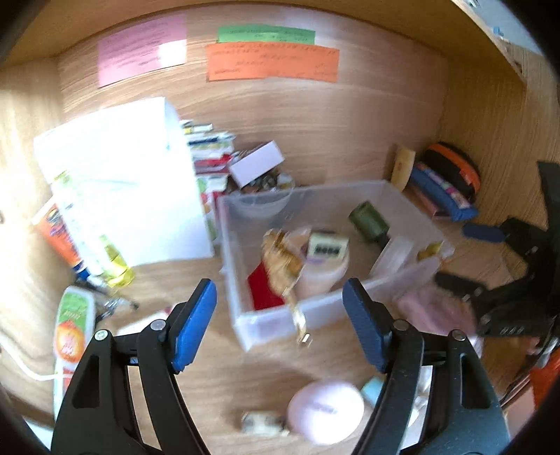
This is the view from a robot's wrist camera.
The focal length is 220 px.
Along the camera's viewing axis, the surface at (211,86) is 10 inches out.
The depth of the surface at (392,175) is 17 inches.
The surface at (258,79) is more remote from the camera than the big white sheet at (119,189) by 3 inches.
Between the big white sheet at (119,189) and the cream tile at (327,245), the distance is 9 inches.
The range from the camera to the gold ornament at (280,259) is 7 inches.
